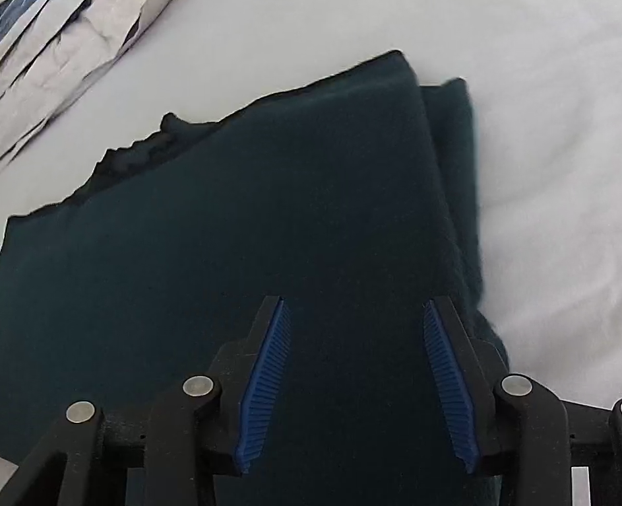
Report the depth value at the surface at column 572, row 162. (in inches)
Roughly 6.0 inches
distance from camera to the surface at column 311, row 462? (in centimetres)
Roughly 12.8 centimetres
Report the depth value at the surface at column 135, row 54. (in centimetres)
Roughly 52.4 centimetres
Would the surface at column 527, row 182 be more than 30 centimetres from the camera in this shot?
No
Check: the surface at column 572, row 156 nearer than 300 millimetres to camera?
Yes
